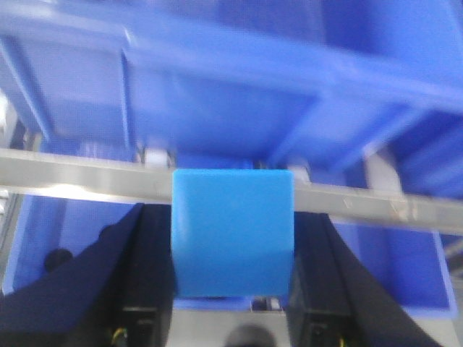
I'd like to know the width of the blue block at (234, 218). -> approximately 1.3 inches
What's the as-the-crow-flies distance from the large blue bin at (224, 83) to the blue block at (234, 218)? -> approximately 5.6 inches
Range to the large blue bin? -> approximately 8.8 inches
